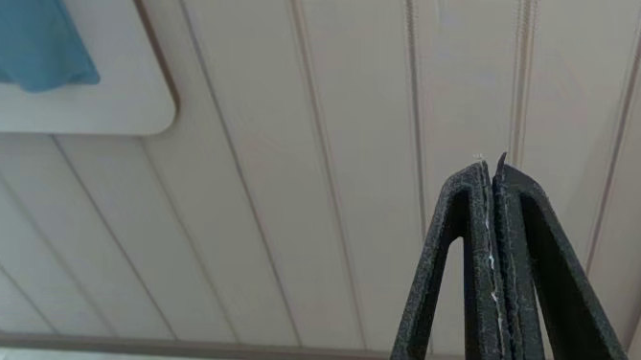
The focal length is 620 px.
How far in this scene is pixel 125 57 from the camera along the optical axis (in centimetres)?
75.4

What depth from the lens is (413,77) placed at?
2.322 ft

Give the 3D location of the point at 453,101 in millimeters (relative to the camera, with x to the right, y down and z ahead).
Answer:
(157, -92, 716)

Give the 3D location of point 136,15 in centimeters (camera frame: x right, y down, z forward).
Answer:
(-18.7, -17.2, 71.2)

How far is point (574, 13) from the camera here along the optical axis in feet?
1.995

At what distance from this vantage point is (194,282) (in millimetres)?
1072

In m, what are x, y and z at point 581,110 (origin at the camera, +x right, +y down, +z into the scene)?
(0.301, -0.081, 0.684)

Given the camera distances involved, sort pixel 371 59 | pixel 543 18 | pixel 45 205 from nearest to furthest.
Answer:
pixel 543 18 → pixel 371 59 → pixel 45 205

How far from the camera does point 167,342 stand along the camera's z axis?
1226 mm

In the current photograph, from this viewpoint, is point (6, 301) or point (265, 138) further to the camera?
point (6, 301)

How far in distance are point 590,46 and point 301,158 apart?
385 mm

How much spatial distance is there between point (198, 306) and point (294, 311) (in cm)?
16.7

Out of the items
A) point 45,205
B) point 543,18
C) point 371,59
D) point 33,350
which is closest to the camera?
point 543,18

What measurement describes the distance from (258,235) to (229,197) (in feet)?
0.267

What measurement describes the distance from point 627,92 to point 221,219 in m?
0.584

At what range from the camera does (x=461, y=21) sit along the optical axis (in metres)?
0.645

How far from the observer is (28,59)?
73.9 cm

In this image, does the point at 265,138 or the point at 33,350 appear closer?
the point at 265,138

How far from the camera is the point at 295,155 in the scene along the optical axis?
2.723ft

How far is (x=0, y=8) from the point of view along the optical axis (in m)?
0.700

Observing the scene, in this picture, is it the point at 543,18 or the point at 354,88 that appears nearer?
the point at 543,18

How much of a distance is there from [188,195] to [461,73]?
435 mm

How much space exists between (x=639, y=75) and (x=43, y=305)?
1064 mm
